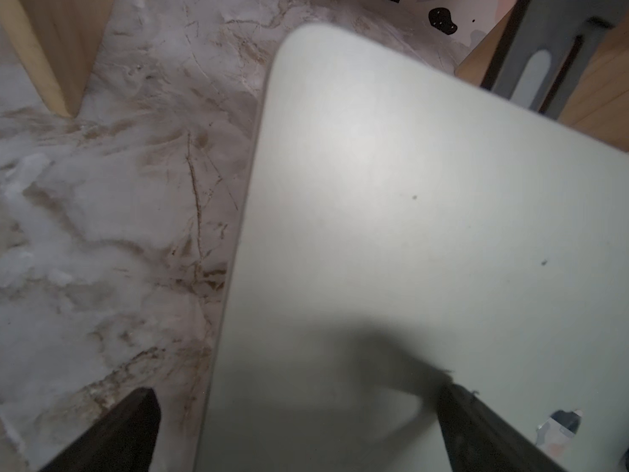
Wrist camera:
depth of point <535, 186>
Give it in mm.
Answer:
83
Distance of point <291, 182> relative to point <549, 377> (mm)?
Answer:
125
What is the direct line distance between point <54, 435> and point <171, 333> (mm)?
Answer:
64
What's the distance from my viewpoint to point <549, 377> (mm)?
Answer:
114
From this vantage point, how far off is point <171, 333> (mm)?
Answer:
162
